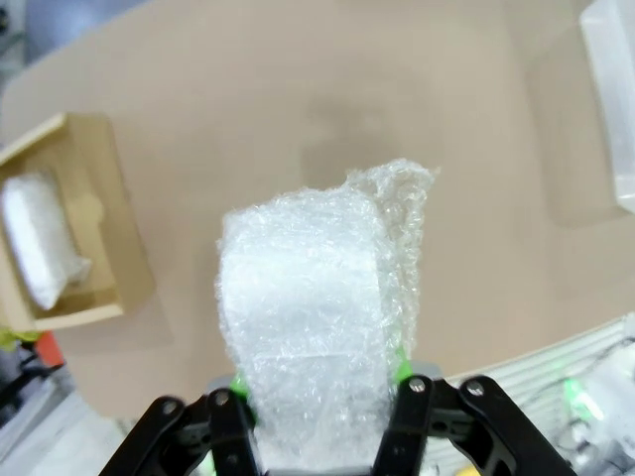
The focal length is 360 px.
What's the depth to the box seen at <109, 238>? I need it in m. The z-distance from the camera to the box seen at <109, 238> is 0.362 m.
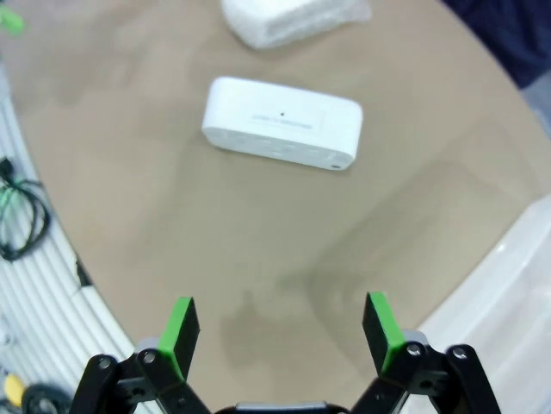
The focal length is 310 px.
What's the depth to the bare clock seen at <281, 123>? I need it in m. The z-distance from the camera to the bare clock seen at <281, 123> is 0.248 m.
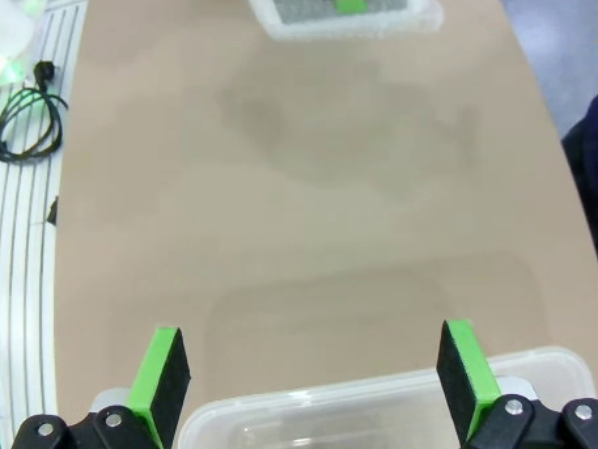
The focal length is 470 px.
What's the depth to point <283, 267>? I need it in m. The z-distance from the camera to point <283, 267> is 0.478 m.
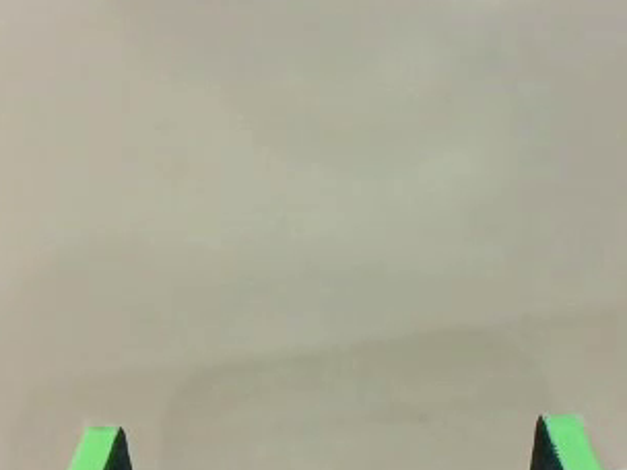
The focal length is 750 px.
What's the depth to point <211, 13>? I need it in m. The z-distance from the camera to point <211, 13> is 0.572 m.
